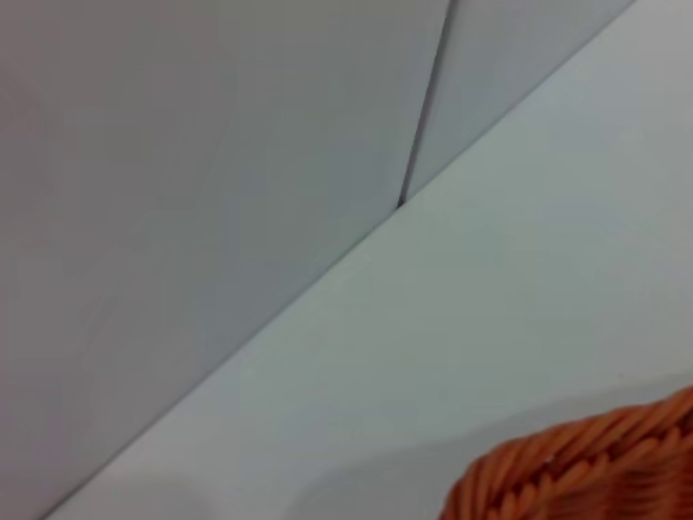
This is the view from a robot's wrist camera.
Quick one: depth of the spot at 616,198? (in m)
0.371

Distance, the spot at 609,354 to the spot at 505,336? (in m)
0.039

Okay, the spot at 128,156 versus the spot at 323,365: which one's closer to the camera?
spot at 128,156

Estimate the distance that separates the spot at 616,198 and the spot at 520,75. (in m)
0.067

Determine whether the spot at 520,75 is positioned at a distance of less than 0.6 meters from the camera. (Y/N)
Y

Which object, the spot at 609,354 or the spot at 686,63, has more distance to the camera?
spot at 686,63

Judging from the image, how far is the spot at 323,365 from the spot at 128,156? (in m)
0.146

